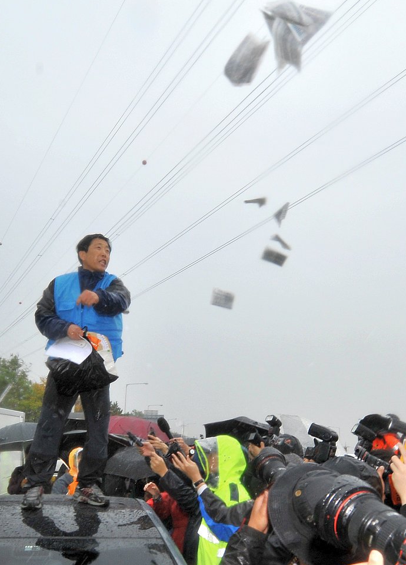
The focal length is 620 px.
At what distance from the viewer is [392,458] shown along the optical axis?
95.2 inches

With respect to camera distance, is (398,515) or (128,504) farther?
(128,504)

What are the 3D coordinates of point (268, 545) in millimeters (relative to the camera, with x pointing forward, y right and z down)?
(2439, 254, 1028)

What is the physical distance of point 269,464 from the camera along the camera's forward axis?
3.20 meters

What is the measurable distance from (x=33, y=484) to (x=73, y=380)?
0.60 meters

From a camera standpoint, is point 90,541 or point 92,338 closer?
point 90,541

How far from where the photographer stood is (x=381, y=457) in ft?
9.92

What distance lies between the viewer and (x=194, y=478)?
356 cm

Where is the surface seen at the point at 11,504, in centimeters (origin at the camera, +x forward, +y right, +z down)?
(281, -86, 100)

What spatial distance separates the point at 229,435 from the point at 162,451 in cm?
50

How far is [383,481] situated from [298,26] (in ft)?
14.6

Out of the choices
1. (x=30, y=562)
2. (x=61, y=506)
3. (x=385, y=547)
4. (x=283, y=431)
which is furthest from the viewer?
(x=283, y=431)

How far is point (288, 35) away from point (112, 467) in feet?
13.9

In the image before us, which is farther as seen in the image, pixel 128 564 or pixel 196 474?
pixel 196 474

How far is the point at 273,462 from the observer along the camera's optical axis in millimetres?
3208

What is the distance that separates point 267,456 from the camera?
10.8 feet

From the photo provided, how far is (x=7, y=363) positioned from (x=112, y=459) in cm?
3815

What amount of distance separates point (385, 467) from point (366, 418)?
409 mm

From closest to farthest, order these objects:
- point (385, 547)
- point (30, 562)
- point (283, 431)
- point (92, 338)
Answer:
point (385, 547) → point (30, 562) → point (92, 338) → point (283, 431)

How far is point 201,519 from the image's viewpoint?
3629 millimetres

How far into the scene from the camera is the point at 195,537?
142 inches

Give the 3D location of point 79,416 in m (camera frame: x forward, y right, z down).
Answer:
(11.53, -2.28, 2.47)

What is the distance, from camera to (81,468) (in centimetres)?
347
